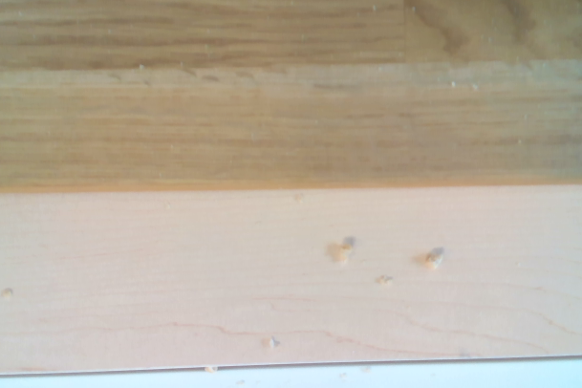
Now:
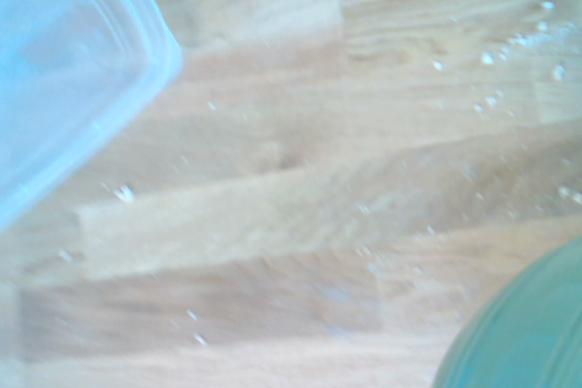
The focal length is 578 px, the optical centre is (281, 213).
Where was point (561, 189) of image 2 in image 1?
out of view
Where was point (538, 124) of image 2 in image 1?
out of view
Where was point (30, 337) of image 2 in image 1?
out of view
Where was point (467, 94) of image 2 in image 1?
out of view
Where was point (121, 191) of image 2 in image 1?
out of view
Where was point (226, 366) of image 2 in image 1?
out of view
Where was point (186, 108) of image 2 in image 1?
out of view
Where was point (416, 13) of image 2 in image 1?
out of view
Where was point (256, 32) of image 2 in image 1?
out of view
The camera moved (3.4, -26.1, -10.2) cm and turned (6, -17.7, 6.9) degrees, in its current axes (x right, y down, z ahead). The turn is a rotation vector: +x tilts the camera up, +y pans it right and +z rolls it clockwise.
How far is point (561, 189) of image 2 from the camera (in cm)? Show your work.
Same point in image 1: out of view, so can't triangulate
Depth ≈ 29.6 cm
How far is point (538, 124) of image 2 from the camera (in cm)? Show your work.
Same point in image 1: out of view, so can't triangulate
Depth ≈ 30.2 cm
